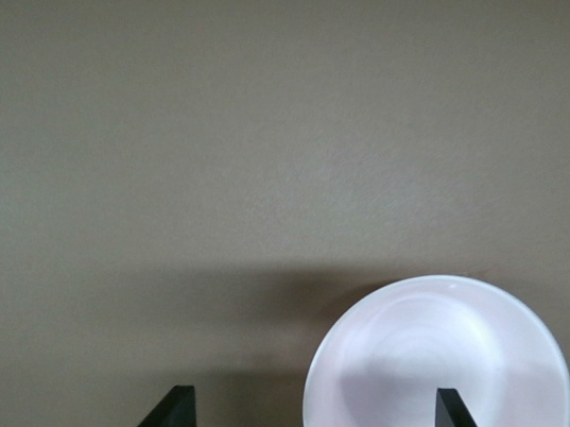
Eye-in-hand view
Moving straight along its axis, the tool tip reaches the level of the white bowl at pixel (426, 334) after 6.8 centimetres.
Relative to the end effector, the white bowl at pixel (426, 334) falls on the right.
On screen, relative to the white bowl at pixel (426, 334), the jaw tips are lower.
